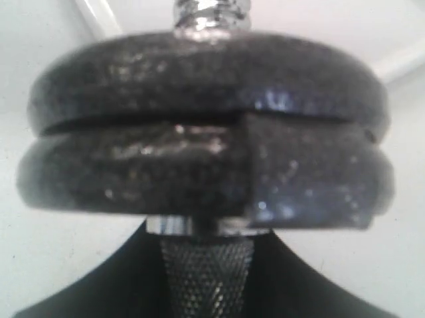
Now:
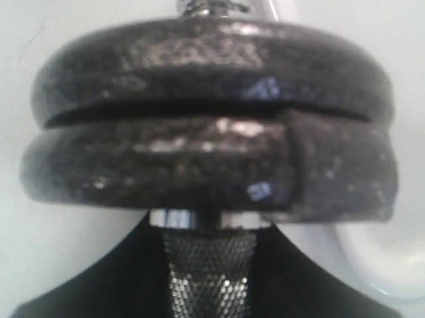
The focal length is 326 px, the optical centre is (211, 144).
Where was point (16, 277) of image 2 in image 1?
out of view
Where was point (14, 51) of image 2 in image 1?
out of view
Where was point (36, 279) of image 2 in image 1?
out of view
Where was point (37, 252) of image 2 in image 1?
out of view
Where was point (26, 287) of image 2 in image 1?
out of view
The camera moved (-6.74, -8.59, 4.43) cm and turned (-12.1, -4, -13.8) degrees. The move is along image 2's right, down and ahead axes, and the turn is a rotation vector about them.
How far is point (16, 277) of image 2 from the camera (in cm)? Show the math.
Same point in image 1: out of view, so can't triangulate
Depth by eye ~ 12.2 cm
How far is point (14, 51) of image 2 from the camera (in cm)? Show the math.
Same point in image 1: out of view, so can't triangulate
Depth by eye ~ 14.2 cm
